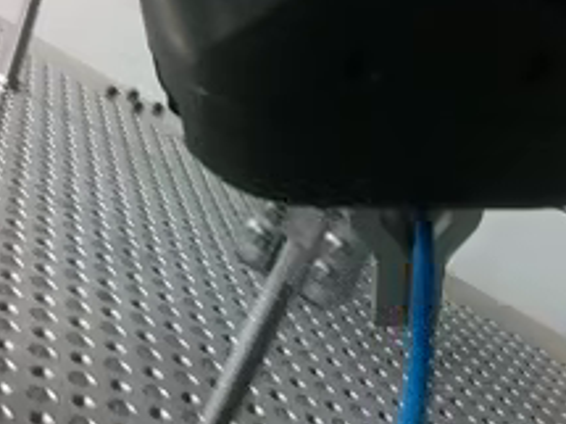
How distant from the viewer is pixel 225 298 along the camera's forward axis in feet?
1.378

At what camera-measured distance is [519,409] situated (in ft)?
1.431

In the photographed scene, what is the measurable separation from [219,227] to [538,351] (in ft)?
0.779

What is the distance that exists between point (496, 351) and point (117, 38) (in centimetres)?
97.7

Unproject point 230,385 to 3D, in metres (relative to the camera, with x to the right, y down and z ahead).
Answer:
(-0.013, 0.043, 0.196)

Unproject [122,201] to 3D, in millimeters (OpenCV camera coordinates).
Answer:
(-96, -6, 494)

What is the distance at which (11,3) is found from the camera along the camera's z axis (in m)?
1.422

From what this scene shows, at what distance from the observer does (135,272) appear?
0.408 metres

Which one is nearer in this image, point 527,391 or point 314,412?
point 314,412

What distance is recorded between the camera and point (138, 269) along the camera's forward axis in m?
0.411

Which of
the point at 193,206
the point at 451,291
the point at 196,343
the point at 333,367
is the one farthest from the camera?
the point at 451,291

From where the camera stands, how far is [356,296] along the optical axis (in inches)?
19.77

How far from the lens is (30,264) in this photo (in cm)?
37.2

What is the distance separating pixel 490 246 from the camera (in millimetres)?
1094

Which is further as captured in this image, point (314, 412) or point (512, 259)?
point (512, 259)

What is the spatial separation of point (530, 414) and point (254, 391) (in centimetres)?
17.9

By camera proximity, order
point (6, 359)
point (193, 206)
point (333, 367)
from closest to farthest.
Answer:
1. point (6, 359)
2. point (333, 367)
3. point (193, 206)

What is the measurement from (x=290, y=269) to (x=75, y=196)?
31.2cm

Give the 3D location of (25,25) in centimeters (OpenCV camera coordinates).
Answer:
(-18.6, -13.5, 61.3)

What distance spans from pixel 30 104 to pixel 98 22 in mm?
778

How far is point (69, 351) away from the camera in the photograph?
318 mm

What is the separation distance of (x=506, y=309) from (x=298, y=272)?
0.462m
